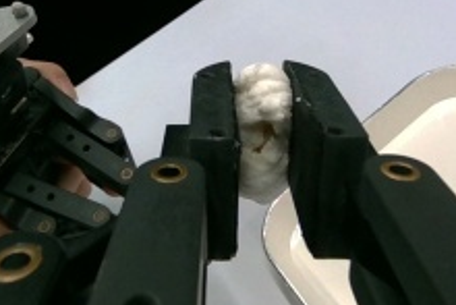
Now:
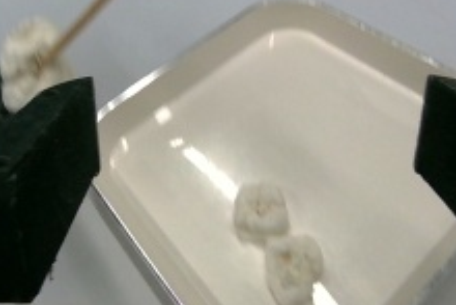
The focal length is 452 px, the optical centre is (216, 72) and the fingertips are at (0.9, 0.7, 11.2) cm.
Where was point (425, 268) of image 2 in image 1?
out of view
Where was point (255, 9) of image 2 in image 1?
[418, 82]
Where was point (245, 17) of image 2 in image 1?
[407, 92]
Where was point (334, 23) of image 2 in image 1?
out of view
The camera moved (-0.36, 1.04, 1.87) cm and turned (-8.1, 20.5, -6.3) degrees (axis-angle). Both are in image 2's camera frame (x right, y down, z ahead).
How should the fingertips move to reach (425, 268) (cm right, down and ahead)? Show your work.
Same point in image 1: out of view, so can't triangulate
Depth ~ 15.4 cm
Right of the camera = (x - centre x) * depth / focal length = (425 - 216) * 15.4 / 452 = 7.1 cm
Down from the camera = (y - centre y) * depth / focal length = (268 - 72) * 15.4 / 452 = 6.7 cm
Offset = (right, down, depth) - fingertips = (7.1, 6.7, 15.4) - (0.9, 0.7, 11.2) = (6.2, 6.0, 4.2) cm
Would closing now pinch that exact spot? no
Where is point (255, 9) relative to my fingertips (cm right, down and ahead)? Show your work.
Same point in image 1: (418, 82)
Lens distortion: small
With the camera's turn undone = (418, 82) rotated by (8.1, -20.5, 6.3) degrees = (246, 31)
Disparity in y = 31 - 9 = 22 px
Pixels from centre = 31 - 72 = -41 px
Depth = (focal length * move down - pixels from centre * move ahead) / disparity = (452 * 1.04 - (-41) * 1.87) / 22 = (470.08 - (-76.67)) / 22 = 546.75 / 22 = 24.9 cm
Right of the camera = (x - centre x) * depth / focal length = (255 - 216) * 24.9 / 452 = 2.1 cm
Down from the camera = (y - centre y) * depth / focal length = (9 - 72) * 24.9 / 452 = -3.5 cm
Offset = (right, down, depth) - fingertips = (2.1, -3.5, 24.9) - (0.9, 0.7, 11.2) = (1.2, -4.2, 13.7) cm
Would closing now pinch that exact spot? no
